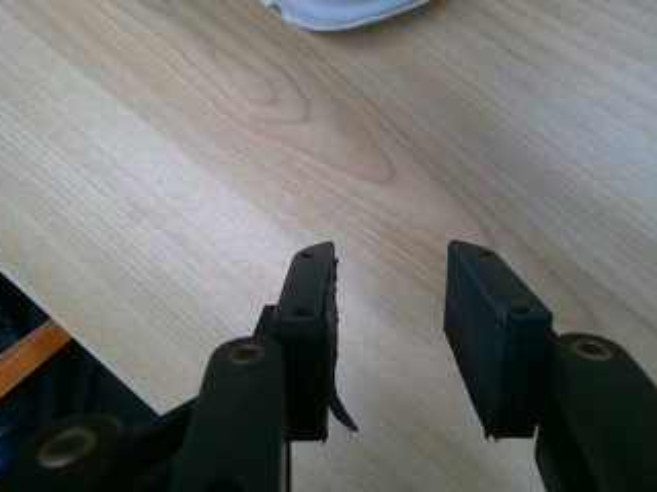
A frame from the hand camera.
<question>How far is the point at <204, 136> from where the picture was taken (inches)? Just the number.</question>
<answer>6.5</answer>
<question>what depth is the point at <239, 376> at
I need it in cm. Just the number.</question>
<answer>6.6</answer>
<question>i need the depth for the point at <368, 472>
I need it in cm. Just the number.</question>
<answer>15.1</answer>
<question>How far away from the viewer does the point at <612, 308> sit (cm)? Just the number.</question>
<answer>13.5</answer>
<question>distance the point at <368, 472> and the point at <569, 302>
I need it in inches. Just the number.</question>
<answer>3.5</answer>
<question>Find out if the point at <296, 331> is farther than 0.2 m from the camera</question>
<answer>no</answer>
